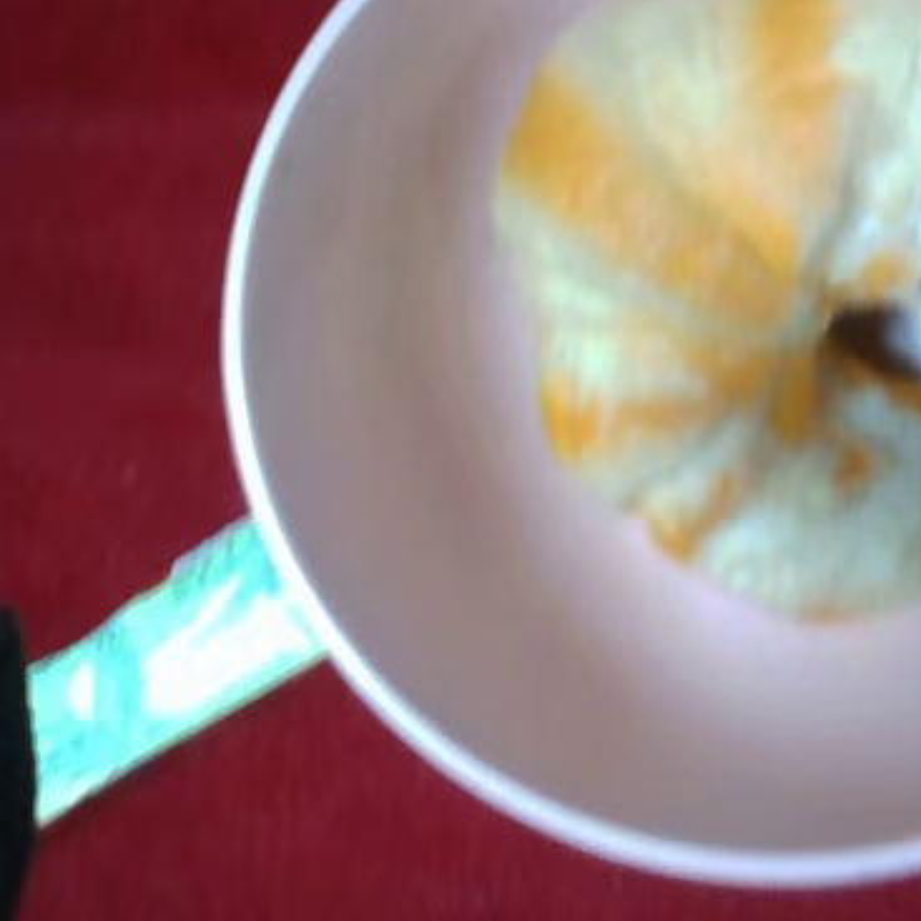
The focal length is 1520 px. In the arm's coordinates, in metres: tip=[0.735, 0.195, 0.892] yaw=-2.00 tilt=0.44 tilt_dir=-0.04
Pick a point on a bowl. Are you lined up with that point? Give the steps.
Bowl: pixel (678, 731)
Where the gripper would land: (664, 518)
Gap right in the image ≈ 0.002 m
Gap up in the image ≈ -0.032 m
Image right, in the arm's axes = (cos(yaw), sin(yaw)) = (cos(-2.00), sin(-2.00)) = (-0.416, -0.909)
Image up, in the arm's axes = (-sin(yaw), cos(yaw)) = (0.909, -0.416)
Move = gap right * image right + gap up * image up = 0.002 * (-0.416, -0.909) + (-0.032) * (0.909, -0.416) = (-0.030, 0.011) m
Target = tip + move = (0.735, 0.195) + (-0.030, 0.011) = (0.705, 0.206) m
Distance to move = sqrt((-0.030)^2 + 0.011^2) = 0.032 m
Lined up (within 0.02 m)? 0.032 >= 0.02, so no
